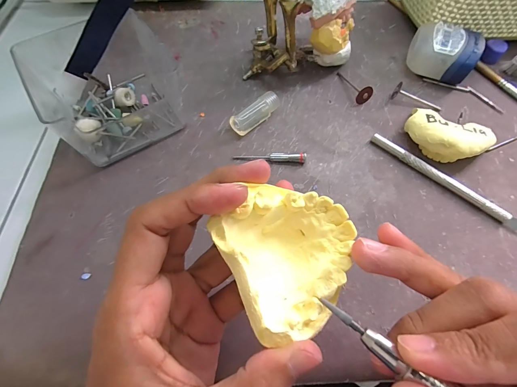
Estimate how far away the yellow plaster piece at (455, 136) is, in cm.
23.2
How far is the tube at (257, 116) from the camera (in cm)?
24.9
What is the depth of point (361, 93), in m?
0.268
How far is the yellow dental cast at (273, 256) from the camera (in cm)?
12.7
